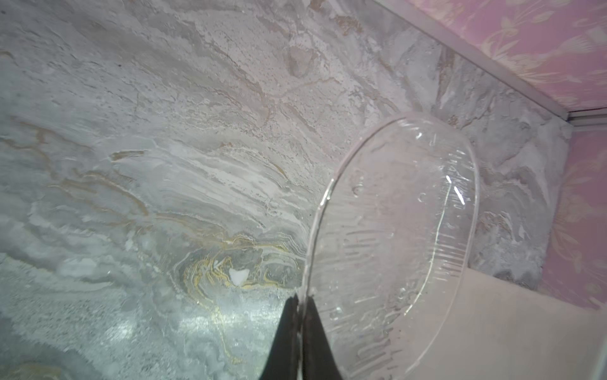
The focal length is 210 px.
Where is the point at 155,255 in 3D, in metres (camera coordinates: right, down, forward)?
(-0.133, 0.058, 0.193)

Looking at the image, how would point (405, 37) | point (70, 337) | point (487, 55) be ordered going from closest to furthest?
1. point (70, 337)
2. point (405, 37)
3. point (487, 55)

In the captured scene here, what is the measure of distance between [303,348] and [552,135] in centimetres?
69.9

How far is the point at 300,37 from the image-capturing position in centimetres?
22.5

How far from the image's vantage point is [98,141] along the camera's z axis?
0.555 feet

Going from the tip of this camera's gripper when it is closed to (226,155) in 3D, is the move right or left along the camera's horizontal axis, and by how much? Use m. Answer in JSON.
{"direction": "left", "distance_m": 0.073}

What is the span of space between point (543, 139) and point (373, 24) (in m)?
0.482

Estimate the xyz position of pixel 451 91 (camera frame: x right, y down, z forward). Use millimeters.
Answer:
(230, -136, 325)

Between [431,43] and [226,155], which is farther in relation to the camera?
[431,43]

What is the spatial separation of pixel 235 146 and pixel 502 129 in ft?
1.554

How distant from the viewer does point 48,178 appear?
0.160m

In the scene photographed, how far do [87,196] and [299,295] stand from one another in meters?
0.223

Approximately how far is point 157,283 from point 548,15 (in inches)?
21.70

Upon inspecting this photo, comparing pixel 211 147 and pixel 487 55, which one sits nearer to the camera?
pixel 211 147

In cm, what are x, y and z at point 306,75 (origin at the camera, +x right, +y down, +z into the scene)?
(0.6, -11.4, 23.2)

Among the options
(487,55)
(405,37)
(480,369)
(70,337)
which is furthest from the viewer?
(487,55)

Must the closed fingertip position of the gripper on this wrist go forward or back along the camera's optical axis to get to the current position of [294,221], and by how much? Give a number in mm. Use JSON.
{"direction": "forward", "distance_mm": 149}

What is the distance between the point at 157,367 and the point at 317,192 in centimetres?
22.7

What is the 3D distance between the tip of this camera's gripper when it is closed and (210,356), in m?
0.197

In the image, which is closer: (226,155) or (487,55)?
(226,155)

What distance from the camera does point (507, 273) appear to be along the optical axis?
454 mm

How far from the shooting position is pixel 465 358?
0.721 ft

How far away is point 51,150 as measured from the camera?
0.522 ft

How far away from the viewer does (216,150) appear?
0.204m

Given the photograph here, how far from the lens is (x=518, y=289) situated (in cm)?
22.4

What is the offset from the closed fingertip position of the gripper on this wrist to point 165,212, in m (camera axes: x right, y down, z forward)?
(-0.123, -0.028, 0.098)

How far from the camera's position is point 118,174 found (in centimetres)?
17.6
